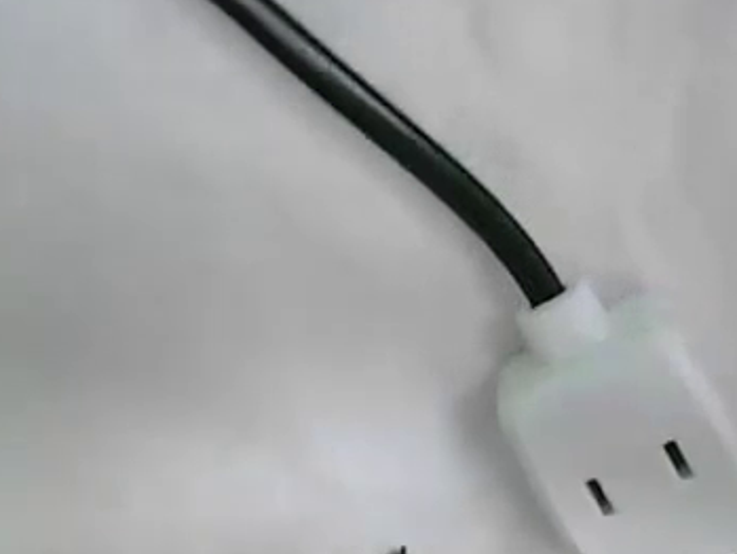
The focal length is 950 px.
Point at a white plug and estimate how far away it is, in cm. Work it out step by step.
Pixel: (638, 462)
Edge pixels: (552, 514), (725, 412)
Size in the image = sqrt((725 - 552)**2 + (514 - 412)**2) = 201 px
Real size ~ 3.1 cm
Distance = focal length * real size / size in the image = 950 * 3.1 / 201 = 14.7 cm
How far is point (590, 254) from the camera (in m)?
0.136
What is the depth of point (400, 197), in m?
0.132
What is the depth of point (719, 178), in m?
0.131
